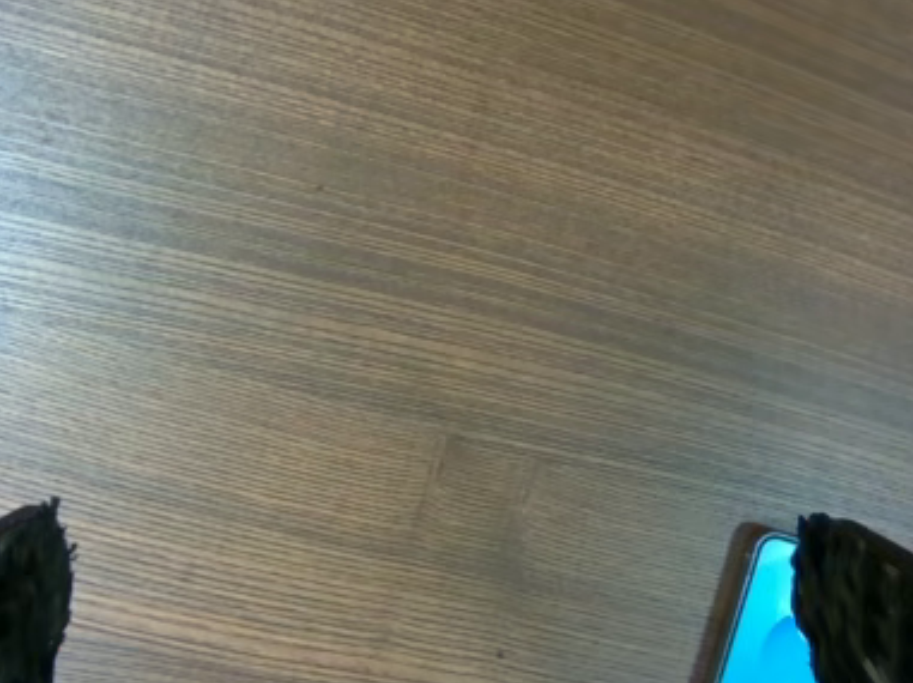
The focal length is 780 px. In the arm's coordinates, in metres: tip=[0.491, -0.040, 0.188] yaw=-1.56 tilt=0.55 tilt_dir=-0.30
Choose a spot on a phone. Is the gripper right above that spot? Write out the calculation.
Phone: at (758, 669)
Spot straight below the gripper: (347, 403)
Error right in the image ≈ 0.168 m
Error up in the image ≈ -0.110 m
Image right, in the arm's axes = (cos(yaw), sin(yaw)) = (cos(-1.56), sin(-1.56)) = (0.011, -1.000)
Image up, in the arm's axes = (-sin(yaw), cos(yaw)) = (1.000, 0.011)
Move = error right * image right + error up * image up = 0.168 * (0.011, -1.000) + (-0.110) * (1.000, 0.011) = (-0.108, -0.169) m
Goal = tip + move = (0.491, -0.040) + (-0.108, -0.169) = (0.383, -0.209) m
Distance to move = sqrt((-0.108)^2 + (-0.169)^2) = 0.201 m
Lined up (within 0.02 m)? 0.201 >= 0.02, so no
